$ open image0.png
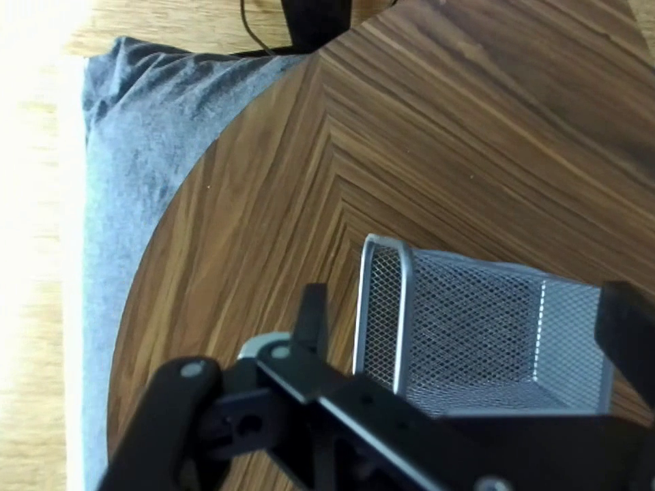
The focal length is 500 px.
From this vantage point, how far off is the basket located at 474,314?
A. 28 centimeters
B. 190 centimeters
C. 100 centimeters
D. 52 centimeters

A

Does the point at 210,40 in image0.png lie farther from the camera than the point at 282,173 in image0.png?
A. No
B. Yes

B

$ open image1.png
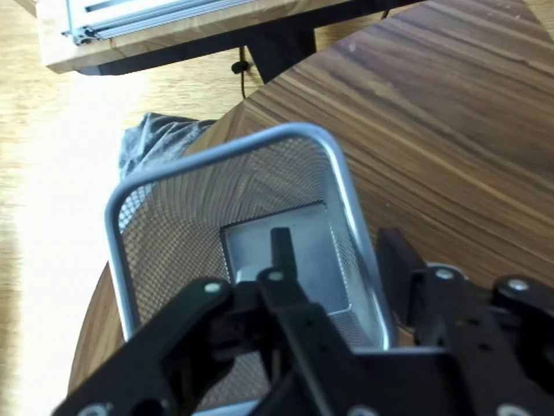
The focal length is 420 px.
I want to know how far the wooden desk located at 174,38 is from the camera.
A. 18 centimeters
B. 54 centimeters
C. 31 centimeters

B

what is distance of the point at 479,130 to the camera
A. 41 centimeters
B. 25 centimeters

B

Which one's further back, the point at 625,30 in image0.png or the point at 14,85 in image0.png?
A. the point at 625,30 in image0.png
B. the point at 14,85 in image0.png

B

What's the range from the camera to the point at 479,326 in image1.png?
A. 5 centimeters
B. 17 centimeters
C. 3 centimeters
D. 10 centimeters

D

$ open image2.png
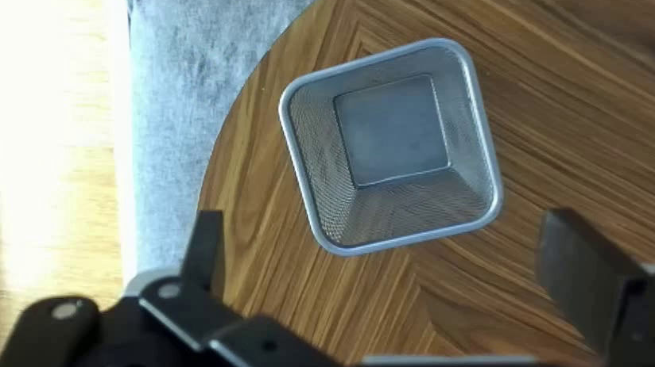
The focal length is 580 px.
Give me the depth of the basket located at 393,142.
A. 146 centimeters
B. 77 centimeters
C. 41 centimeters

C

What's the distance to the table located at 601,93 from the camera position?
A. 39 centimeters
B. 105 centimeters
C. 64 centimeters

A

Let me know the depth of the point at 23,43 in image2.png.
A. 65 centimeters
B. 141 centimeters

B

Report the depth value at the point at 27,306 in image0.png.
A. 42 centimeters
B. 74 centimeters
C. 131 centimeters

C

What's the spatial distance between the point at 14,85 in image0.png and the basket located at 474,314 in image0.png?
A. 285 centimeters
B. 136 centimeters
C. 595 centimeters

B

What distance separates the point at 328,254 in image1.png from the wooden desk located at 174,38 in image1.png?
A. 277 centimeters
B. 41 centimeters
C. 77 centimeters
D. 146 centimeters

B

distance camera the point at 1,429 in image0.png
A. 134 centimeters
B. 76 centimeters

A

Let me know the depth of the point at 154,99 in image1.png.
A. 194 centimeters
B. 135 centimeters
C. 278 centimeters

B

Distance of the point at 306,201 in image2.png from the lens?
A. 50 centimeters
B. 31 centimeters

B

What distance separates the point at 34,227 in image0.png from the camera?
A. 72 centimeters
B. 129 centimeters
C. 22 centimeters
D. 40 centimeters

B

